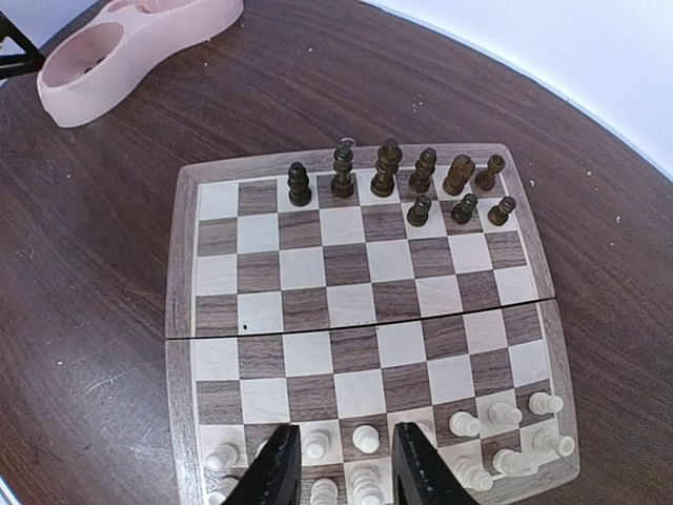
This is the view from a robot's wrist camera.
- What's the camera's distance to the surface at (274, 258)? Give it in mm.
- 247 millimeters
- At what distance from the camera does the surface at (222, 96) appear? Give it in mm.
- 337 millimeters
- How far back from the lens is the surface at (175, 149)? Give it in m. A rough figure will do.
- 0.31 meters
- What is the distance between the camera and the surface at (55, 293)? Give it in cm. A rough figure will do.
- 25 centimeters
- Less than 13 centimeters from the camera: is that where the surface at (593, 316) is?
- no
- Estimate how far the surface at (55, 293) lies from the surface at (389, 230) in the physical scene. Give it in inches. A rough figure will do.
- 12 inches
